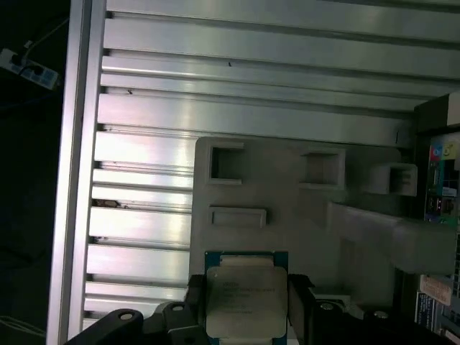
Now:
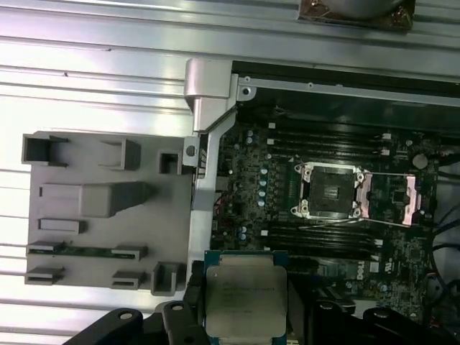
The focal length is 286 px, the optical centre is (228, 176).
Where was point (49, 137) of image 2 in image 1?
[243, 146]
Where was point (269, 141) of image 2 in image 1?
out of view
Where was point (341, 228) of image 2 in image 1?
out of view
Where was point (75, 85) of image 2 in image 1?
[248, 77]
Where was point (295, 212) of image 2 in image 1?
out of view
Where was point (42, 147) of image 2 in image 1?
[216, 159]
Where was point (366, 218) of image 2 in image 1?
out of view
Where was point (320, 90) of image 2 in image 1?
out of view
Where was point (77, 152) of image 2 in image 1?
[254, 165]
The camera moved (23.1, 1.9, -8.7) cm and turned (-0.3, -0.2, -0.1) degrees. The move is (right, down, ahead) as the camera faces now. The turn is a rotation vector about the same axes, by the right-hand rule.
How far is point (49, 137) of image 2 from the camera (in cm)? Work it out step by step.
In image 1: (243, 146)
Lens distortion: small
Corrected for the turn = (243, 146) rotated by (0.3, 0.2, 0.1) degrees = (244, 145)
Shift in x = 244 - 49 = 195 px
Pixels from centre = 244 - 228 = 16 px
Depth = (focal length * move right - pixels from centre * move ahead) / shift = (286 * 23.1 - 16 * (-8.7)) / 195 = (6606.6 - (-139.2)) / 195 = 6745.8 / 195 = 34.6 cm
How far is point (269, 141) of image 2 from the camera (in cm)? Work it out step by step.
In image 1: out of view, so can't triangulate
Depth ≈ 35.7 cm
